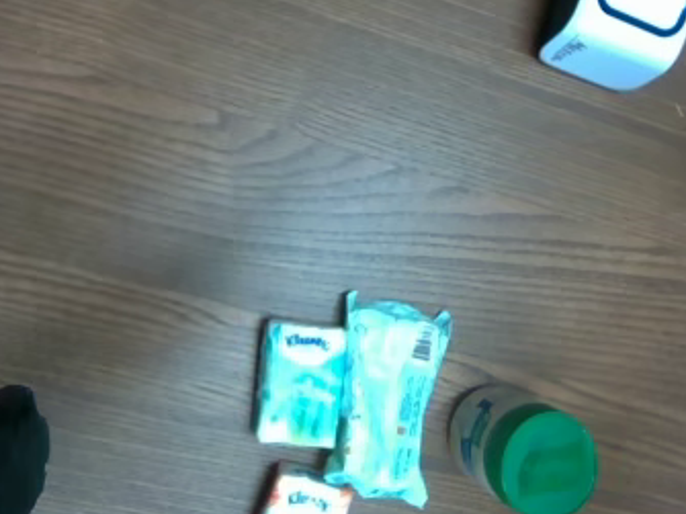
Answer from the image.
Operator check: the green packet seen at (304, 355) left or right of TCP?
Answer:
left
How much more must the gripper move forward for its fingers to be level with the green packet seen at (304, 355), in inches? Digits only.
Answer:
10.2
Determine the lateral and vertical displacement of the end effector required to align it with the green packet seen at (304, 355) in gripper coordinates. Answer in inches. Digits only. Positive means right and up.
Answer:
-1.6, -8.1
